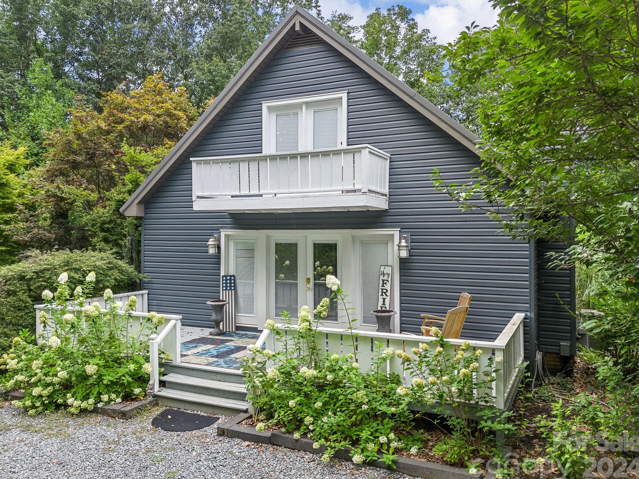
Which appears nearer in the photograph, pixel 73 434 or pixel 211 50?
pixel 73 434

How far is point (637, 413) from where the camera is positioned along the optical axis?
13.2 feet

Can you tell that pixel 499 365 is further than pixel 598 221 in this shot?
Yes

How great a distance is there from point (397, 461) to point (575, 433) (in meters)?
1.64

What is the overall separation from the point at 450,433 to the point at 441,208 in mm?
3866

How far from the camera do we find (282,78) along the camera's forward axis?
8580mm

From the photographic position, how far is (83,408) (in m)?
5.48

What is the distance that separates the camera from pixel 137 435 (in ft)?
16.0

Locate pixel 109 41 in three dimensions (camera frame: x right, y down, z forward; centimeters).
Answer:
(-1191, -1124, 2386)

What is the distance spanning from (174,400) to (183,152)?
546 cm

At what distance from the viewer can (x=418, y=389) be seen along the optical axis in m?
4.30

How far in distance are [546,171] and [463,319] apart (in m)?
3.45

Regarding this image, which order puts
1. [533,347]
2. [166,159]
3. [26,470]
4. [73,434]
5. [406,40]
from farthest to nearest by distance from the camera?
[406,40] → [166,159] → [533,347] → [73,434] → [26,470]

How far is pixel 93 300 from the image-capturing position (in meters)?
7.49

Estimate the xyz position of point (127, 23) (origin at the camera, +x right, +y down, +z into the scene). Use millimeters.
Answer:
(-11059, -12472, 24272)

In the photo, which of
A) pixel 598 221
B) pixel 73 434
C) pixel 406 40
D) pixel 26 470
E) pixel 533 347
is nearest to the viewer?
pixel 598 221

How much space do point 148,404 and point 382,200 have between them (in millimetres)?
4794

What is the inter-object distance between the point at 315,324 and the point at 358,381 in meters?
0.85

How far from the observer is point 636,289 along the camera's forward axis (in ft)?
9.99

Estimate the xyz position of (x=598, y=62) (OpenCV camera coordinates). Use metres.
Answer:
(1.59, -1.01, 2.45)

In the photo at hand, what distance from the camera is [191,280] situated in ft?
31.2

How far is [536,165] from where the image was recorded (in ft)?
11.1

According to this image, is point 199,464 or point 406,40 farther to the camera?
point 406,40
